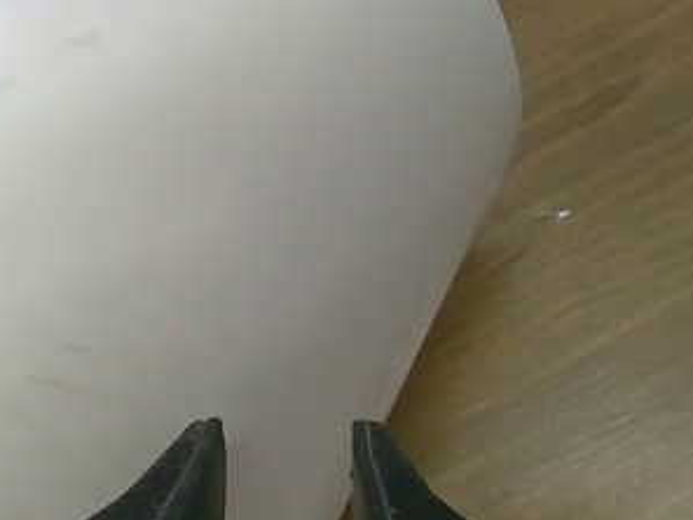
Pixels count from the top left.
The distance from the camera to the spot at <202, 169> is 15.6 cm.
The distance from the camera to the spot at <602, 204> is 35.1 cm.
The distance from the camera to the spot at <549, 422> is 33.3 cm.
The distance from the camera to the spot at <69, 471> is 15.1 cm.
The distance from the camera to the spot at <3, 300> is 14.2 cm.
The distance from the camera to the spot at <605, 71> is 36.6 cm.
